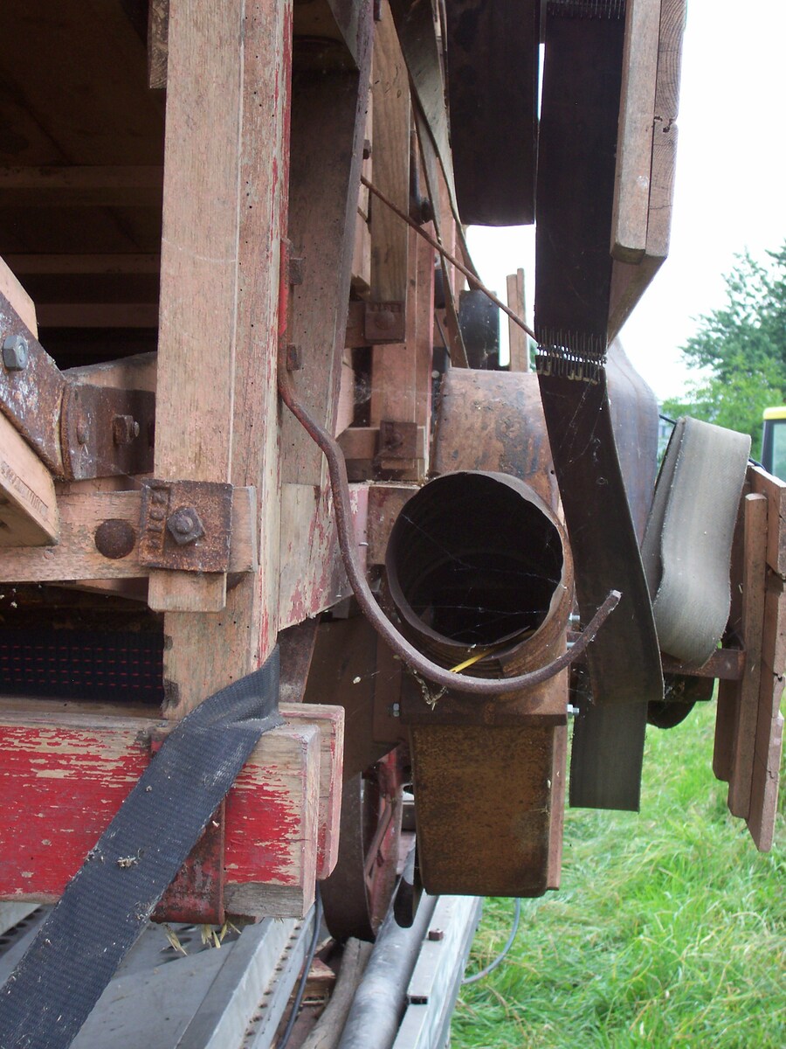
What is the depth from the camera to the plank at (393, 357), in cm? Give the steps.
Edge pixels: (408, 260), (404, 422)
Physical size parallel to the image plane ≈ 21.6 cm
Size in pixels = √((408 − 404)² + (422 − 260)²) = 162 px
Focal length ≈ 1970 px
Distance from the camera = focal length × physical size ÷ size in pixels = 1970 × 21.6 ÷ 162 = 262.7 cm
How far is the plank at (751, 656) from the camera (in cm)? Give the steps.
Edge pixels: (757, 493), (739, 816)
Physical size parallel to the image plane ≈ 35.8 cm
Size in pixels = √((757 − 739)² + (816 − 493)²) = 324 px
Distance from the camera = focal length × physical size ÷ size in pixels = 1970 × 35.8 ÷ 324 = 217.7 cm
